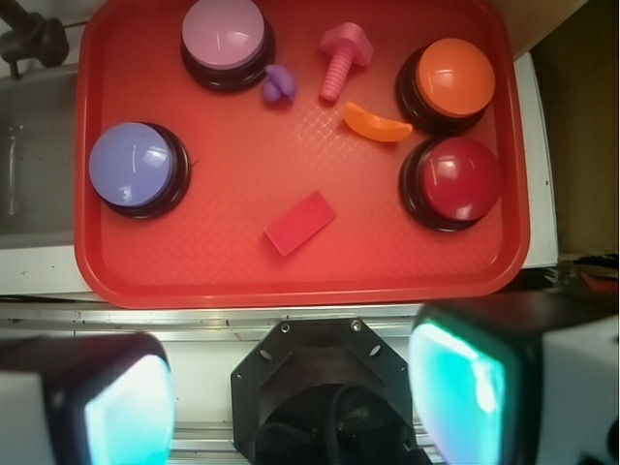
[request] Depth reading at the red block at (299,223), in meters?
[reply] 0.280 m
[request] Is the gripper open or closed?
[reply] It is open.
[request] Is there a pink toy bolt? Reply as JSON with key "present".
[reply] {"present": true}
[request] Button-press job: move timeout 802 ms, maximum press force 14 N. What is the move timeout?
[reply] 802 ms
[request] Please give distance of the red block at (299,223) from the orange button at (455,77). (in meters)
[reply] 0.181 m
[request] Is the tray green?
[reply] No, the tray is red.
